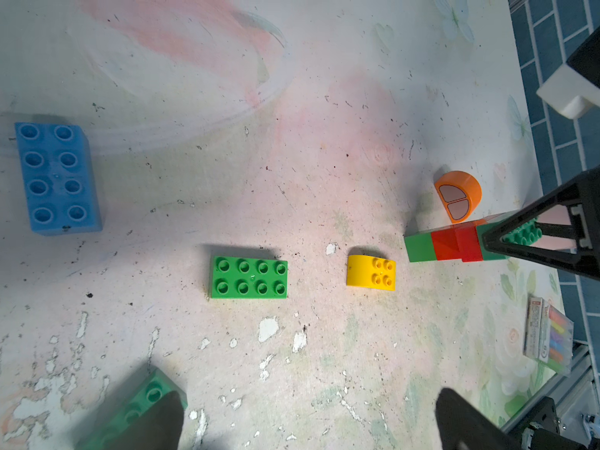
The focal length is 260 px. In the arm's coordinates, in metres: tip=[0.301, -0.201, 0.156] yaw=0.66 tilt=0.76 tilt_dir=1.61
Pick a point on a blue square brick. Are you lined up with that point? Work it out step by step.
Blue square brick: pixel (52, 146)
Going straight down, the gripper lands at: (227, 330)
Offset right in the picture ≈ -0.115 m
Offset up in the picture ≈ 0.118 m
Picture right, in the arm's axes = (cos(yaw), sin(yaw)) = (cos(0.66), sin(0.66)) = (0.790, 0.613)
Picture up, in the arm's axes = (-sin(yaw), cos(yaw)) = (-0.613, 0.790)
Move = offset right × picture right + offset up × picture up = -0.115 × (0.790, 0.613) + 0.118 × (-0.613, 0.790) = (-0.163, 0.023) m
Goal = tip + move = (0.301, -0.201) + (-0.163, 0.023) = (0.138, -0.178) m
Length of the move = √((-0.163)² + 0.023²) = 0.165 m
Lined up (within 0.02 m)? 0.165 ≥ 0.02, so no
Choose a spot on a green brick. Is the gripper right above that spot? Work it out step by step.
Green brick: pixel (244, 277)
Going straight down, the gripper lands at: (227, 330)
Offset right in the picture ≈ 0.008 m
Offset up in the picture ≈ 0.041 m
Picture right, in the arm's axes = (cos(yaw), sin(yaw)) = (cos(0.66), sin(0.66)) = (0.790, 0.613)
Picture up, in the arm's axes = (-sin(yaw), cos(yaw)) = (-0.613, 0.790)
Move = offset right × picture right + offset up × picture up = 0.008 × (0.790, 0.613) + 0.041 × (-0.613, 0.790) = (-0.019, 0.037) m
Goal = tip + move = (0.301, -0.201) + (-0.019, 0.037) = (0.282, -0.164) m
Length of the move = √((-0.019)² + 0.037²) = 0.042 m
Lined up (within 0.02 m)? 0.042 ≥ 0.02, so no
